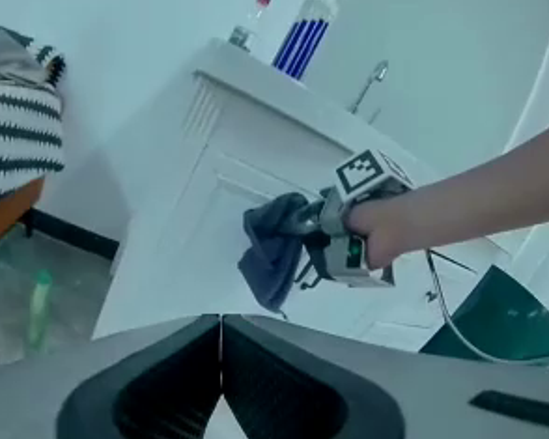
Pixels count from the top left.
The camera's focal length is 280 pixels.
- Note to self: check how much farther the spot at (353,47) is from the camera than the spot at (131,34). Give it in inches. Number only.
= 14.6
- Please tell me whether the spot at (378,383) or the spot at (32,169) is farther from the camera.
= spot at (32,169)
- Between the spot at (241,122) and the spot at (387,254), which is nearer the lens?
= spot at (387,254)
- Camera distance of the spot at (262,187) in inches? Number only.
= 18.1
